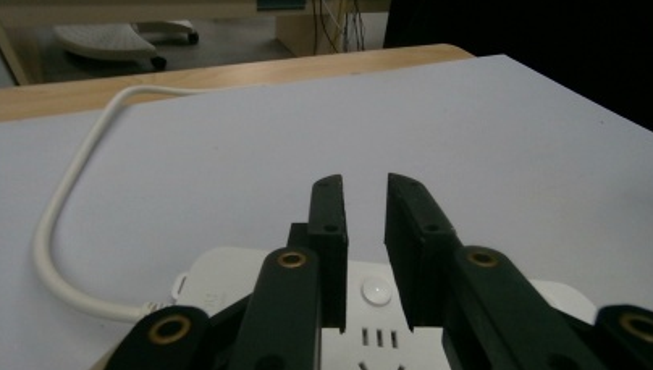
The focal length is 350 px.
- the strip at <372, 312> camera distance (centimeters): 15.8
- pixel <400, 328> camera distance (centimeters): 15.4
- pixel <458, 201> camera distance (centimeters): 26.8
